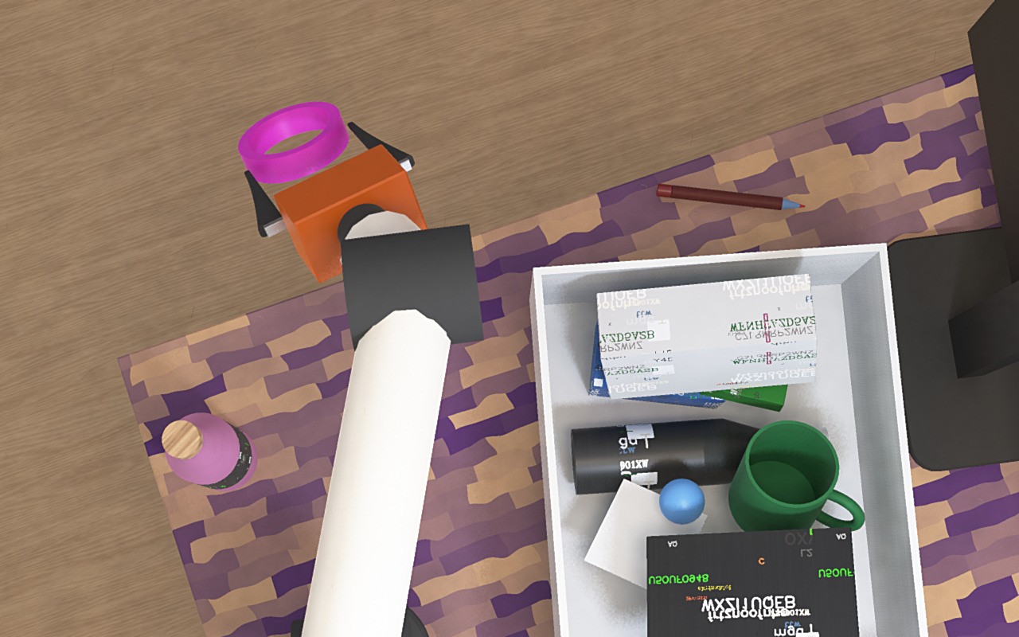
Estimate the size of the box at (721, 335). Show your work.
Actual span ≈ 17.7 cm
Edges: (599, 347), (815, 327)
Span in the image = √((815 − 599)² + (347 − 327)²) = 217 px
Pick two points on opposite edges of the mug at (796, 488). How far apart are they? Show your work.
Actual span ≈ 9.2 cm
Edges: (796, 421), (796, 529)
Span in the image = 529 − 421 = 108 px
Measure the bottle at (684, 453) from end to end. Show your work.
Actual span ≈ 15.5 cm
Edges: (573, 462), (745, 449)
Span in the image = √((745 − 573)² + (462 − 449)²) = 172 px
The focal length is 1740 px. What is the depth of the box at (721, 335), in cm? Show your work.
Depth = focal length × actual span ÷ span in the image = 1740 × 17.7 ÷ 217 = 141.9 cm
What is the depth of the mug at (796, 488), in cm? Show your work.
Depth = focal length × actual span ÷ span in the image = 1740 × 9.2 ÷ 108 = 148.2 cm
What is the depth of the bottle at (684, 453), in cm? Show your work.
Depth = focal length × actual span ÷ span in the image = 1740 × 15.5 ÷ 172 = 156.8 cm
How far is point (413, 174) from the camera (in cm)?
255.4
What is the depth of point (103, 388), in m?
2.504
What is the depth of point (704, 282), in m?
1.571
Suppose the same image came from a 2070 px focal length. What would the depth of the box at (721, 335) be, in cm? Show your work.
Depth = focal length × actual span ÷ span in the image = 2070 × 17.7 ÷ 217 = 168.8 cm
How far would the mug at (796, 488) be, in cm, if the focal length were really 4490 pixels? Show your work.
Depth = focal length × actual span ÷ span in the image = 4490 × 9.2 ÷ 108 = 382.5 cm
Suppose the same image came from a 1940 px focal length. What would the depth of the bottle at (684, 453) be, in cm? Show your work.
Depth = focal length × actual span ÷ span in the image = 1940 × 15.5 ÷ 172 = 174.8 cm
